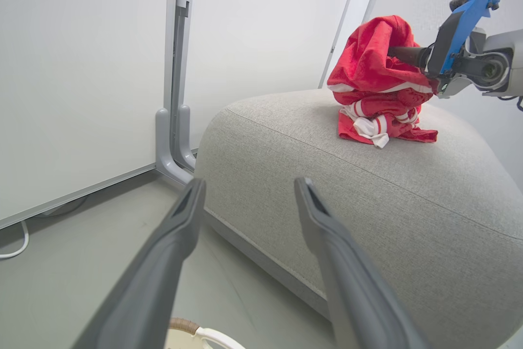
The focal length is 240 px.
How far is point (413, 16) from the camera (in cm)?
108.9
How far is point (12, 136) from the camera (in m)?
0.394
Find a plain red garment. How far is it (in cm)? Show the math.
Location: (381, 87)
Opposite edges: (375, 18), (387, 141)
Span in the image = √((387 - 375)² + (141 - 18)²) = 124 px
Physical span ≈ 18.1 cm
Distance from the camera = focal length × physical span / span in the image = 240 × 18.1 / 124 = 35.0 cm
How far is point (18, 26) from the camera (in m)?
0.341
